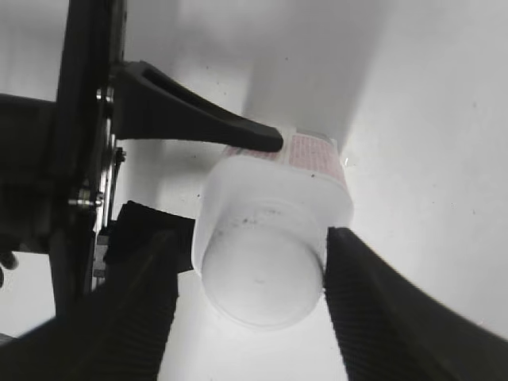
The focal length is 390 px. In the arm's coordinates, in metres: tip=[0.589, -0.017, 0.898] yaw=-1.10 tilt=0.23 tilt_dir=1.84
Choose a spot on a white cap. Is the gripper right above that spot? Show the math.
White cap: at (262, 273)
Spot straight below the gripper: (252, 257)
Error right in the image ≈ 0.004 m
Error up in the image ≈ -0.004 m
Image right, in the arm's axes = (cos(yaw), sin(yaw)) = (cos(-1.10), sin(-1.10)) = (0.454, -0.891)
Image up, in the arm's axes = (-sin(yaw), cos(yaw)) = (0.891, 0.454)
Move = error right * image right + error up * image up = 0.004 * (0.454, -0.891) + (-0.004) * (0.891, 0.454) = (-0.002, -0.005) m
Target = tip + move = (0.589, -0.017) + (-0.002, -0.005) = (0.587, -0.022) m
Length of the move = sqrt((-0.002)^2 + (-0.005)^2) = 0.005 m
Lined up (within 0.02 m)? 0.005 < 0.02, so yes
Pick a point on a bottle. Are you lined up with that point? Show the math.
Bottle: at (271, 206)
Spot straight below the gripper: (252, 257)
Error right in the image ≈ 0.003 m
Error up in the image ≈ 0.011 m
Image right, in the arm's axes = (cos(yaw), sin(yaw)) = (cos(-1.10), sin(-1.10)) = (0.454, -0.891)
Image up, in the arm's axes = (-sin(yaw), cos(yaw)) = (0.891, 0.454)
Move = error right * image right + error up * image up = 0.003 * (0.454, -0.891) + 0.011 * (0.891, 0.454) = (0.011, 0.002) m
Target = tip + move = (0.589, -0.017) + (0.011, 0.002) = (0.600, -0.015) m
Length of the move = sqrt(0.011^2 + 0.002^2) = 0.011 m
Lined up (within 0.02 m)? 0.011 < 0.02, so yes
